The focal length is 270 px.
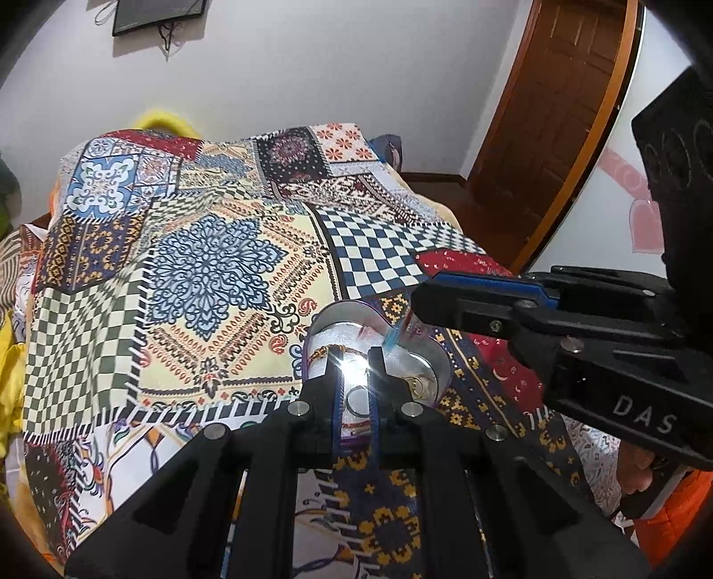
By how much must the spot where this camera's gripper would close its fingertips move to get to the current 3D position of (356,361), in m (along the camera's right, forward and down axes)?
(0.000, 0.040, 0.013)

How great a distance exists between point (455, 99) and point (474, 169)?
24.23 inches

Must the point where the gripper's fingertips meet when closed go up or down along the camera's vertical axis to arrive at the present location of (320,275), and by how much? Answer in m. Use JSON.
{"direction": "up", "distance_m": 0.044}

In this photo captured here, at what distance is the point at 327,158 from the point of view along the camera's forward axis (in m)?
0.55

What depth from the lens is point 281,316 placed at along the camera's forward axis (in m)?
0.21

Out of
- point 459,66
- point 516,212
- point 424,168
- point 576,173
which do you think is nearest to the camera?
point 576,173

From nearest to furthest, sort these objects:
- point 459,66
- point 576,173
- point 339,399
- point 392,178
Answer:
point 339,399 → point 392,178 → point 576,173 → point 459,66

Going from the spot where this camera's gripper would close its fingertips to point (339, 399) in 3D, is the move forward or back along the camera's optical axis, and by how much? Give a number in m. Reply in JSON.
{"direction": "back", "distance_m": 0.046}

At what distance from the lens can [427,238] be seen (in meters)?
0.33

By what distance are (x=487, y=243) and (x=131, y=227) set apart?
5.687 feet

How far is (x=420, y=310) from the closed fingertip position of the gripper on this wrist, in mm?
40

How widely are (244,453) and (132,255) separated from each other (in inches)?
12.60

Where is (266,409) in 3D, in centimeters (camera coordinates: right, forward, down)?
(-5.9, 15.7, 7.9)

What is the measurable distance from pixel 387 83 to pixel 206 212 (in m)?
1.41

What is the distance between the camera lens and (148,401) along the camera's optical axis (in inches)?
4.90

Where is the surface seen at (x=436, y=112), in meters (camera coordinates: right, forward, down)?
(0.511, 1.453, -1.124)

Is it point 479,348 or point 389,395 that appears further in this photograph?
point 479,348

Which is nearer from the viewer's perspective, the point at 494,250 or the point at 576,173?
the point at 576,173

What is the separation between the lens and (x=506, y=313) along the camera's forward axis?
0.09m

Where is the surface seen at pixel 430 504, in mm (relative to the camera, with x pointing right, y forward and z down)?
(16, 44, 47)

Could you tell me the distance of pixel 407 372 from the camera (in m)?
0.16

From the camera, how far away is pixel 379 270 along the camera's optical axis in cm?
27.1

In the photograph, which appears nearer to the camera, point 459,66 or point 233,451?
point 233,451

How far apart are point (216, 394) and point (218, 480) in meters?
0.11

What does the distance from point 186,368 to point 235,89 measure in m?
1.24

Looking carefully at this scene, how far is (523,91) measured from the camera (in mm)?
1246

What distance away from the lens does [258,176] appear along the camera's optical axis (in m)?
0.49
